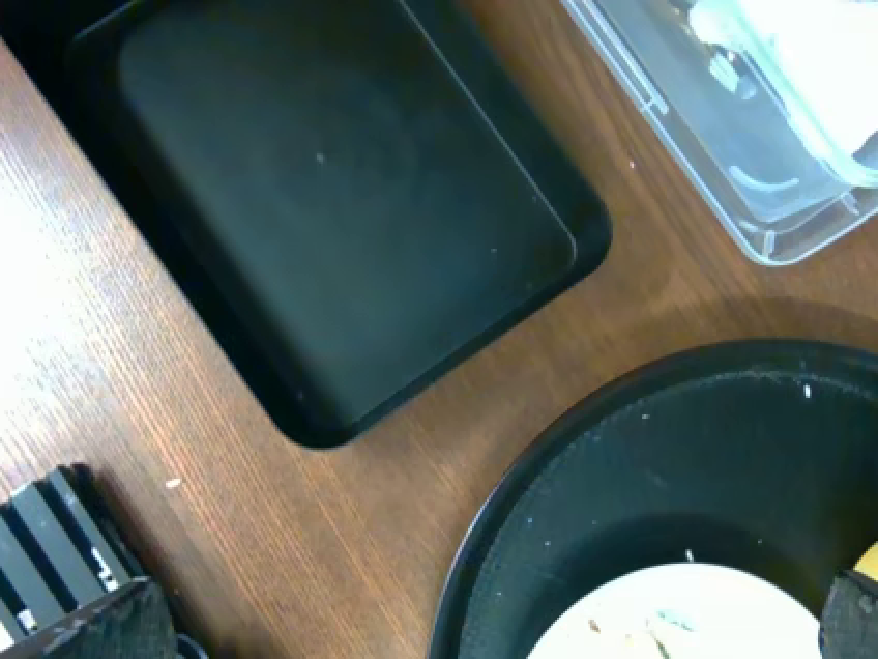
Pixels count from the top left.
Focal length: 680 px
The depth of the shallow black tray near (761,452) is 366 mm.
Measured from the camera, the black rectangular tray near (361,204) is 357 mm away.
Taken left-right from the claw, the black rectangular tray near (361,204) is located 75 mm to the left.
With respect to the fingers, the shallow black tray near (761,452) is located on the right.
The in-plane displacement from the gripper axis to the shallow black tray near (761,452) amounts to 140 mm to the right and 126 mm down.
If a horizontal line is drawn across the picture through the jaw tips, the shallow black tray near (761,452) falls above it.
